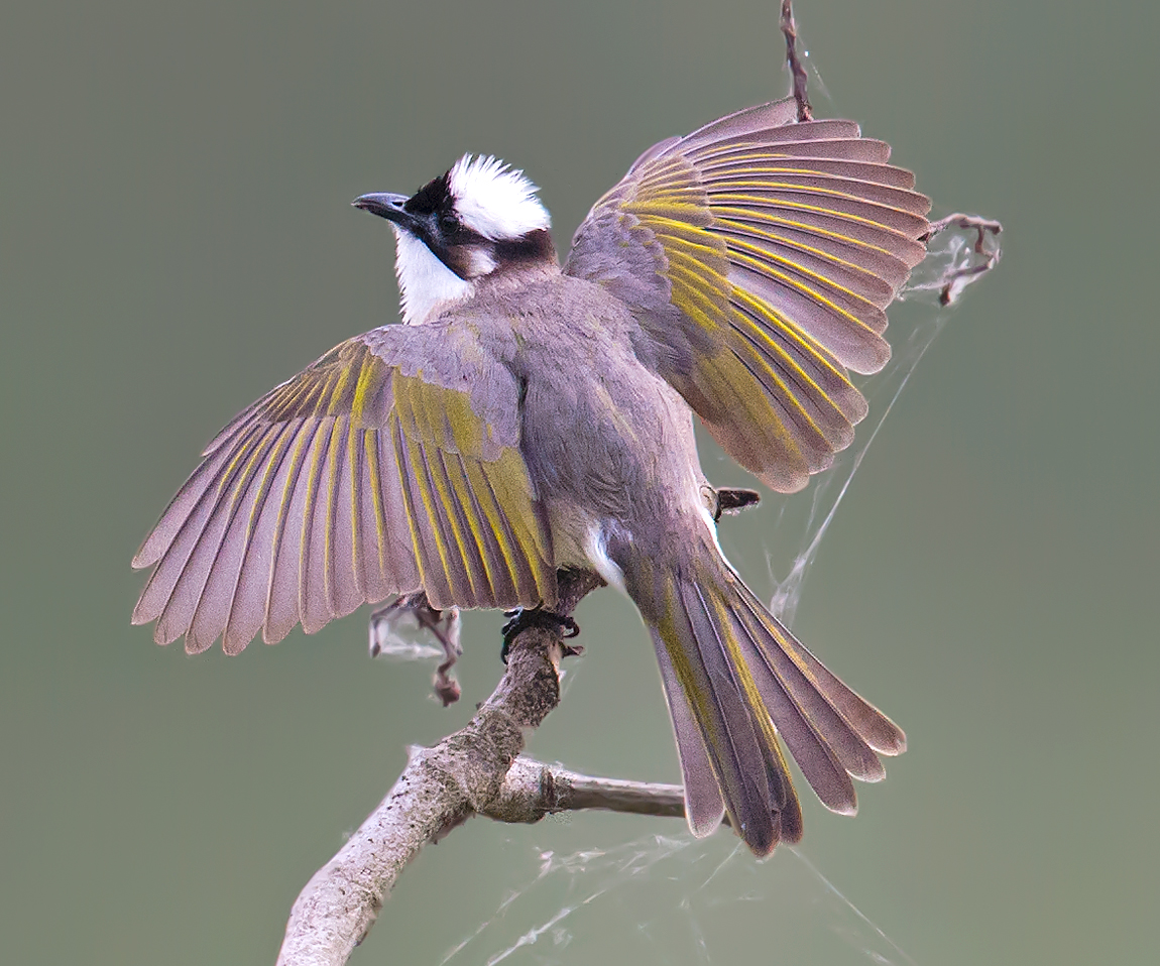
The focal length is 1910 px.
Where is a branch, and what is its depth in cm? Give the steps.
Location: (432, 797)
Endpoints: (293, 964), (602, 581)
Size in the image = √((602 - 293)² + (964 - 581)²) = 492 px
Physical size ≈ 8.6 cm
Distance = focal length · physical size / size in the image = 1910 · 8.6 / 492 = 33.4 cm
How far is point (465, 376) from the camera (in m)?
0.391
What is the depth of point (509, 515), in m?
0.379
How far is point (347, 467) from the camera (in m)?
0.388
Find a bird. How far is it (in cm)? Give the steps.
Location: (585, 435)
Endpoints: (132, 615), (921, 255)
Size in the image = √((921 - 132)² + (615 - 255)²) = 867 px
Physical size ≈ 17.9 cm
Distance = focal length · physical size / size in the image = 1910 · 17.9 / 867 = 39.4 cm
